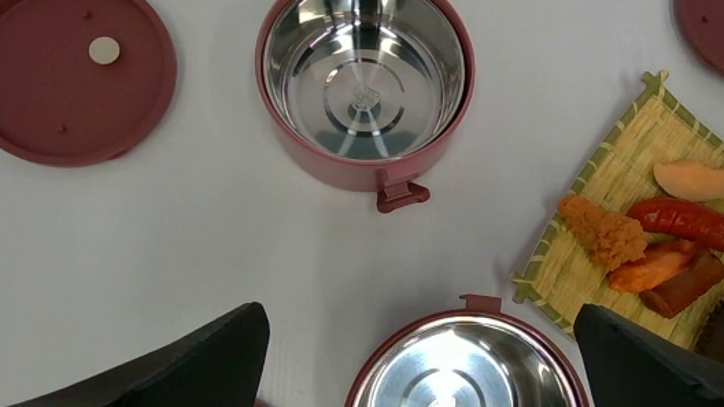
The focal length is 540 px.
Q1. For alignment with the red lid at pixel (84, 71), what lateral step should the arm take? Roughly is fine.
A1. 10 inches left

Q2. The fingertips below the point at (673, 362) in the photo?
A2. No

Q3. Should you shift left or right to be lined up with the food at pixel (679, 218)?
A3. Right

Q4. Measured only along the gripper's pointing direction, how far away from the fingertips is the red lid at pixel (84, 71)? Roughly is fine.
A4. 10 inches

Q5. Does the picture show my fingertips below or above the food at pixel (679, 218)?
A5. Below

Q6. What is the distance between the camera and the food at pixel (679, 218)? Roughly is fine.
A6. 16 inches

